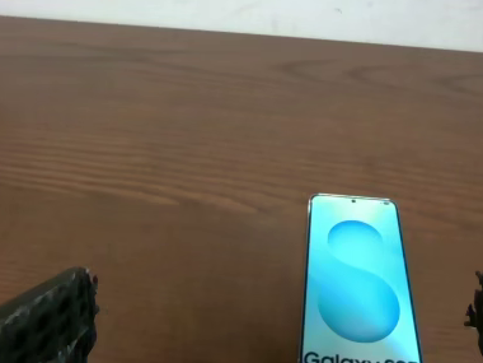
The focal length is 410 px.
The gripper's vertical error to the phone at [359, 326], expressed in its own frame, is 13.2cm down.
Centering the tool tip on the phone at [359, 326] calls for a sideways translation of 4.5cm to the right.
The fingertips would draw even with the phone at [359, 326] after a forward move of 10.3cm.
